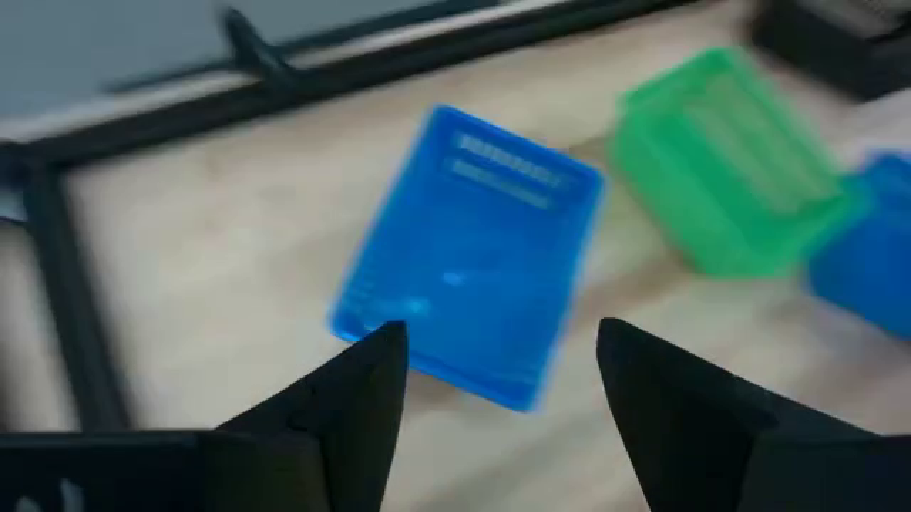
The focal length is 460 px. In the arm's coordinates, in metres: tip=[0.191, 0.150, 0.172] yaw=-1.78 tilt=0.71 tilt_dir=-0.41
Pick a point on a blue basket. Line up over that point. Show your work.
Blue basket: pixel (466, 263)
Where the gripper would land: (426, 393)
Gap right in the picture ≈ 0.024 m
Gap up in the picture ≈ 0.084 m
Picture right, in the arm's axes = (cos(yaw), sin(yaw)) = (cos(-1.78), sin(-1.78)) = (-0.208, -0.978)
Picture up, in the arm's axes = (-sin(yaw), cos(yaw)) = (0.978, -0.208)
Move = gap right × picture right + gap up × picture up = 0.024 × (-0.208, -0.978) + 0.084 × (0.978, -0.208) = (0.077, -0.041) m
Target = tip + move = (0.191, 0.150) + (0.077, -0.041) = (0.268, 0.109) m
Length of the move = √(0.077² + (-0.041)²) = 0.087 m
Lined up before the move (within 0.02 m)? 0.087 ≥ 0.02, so no
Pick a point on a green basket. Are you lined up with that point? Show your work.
Green basket: pixel (729, 171)
Where the gripper would land: (426, 393)
Gap right in the picture ≈ 0.238 m
Gap up in the picture ≈ 0.172 m
Picture right, in the arm's axes = (cos(yaw), sin(yaw)) = (cos(-1.78), sin(-1.78)) = (-0.208, -0.978)
Picture up, in the arm's axes = (-sin(yaw), cos(yaw)) = (0.978, -0.208)
Move = gap right × picture right + gap up × picture up = 0.238 × (-0.208, -0.978) + 0.172 × (0.978, -0.208) = (0.119, -0.269) m
Target = tip + move = (0.191, 0.150) + (0.119, -0.269) = (0.310, -0.119) m
Length of the move = √(0.119² + (-0.269)²) = 0.294 m
Lined up (within 0.02 m)? 0.294 ≥ 0.02, so no
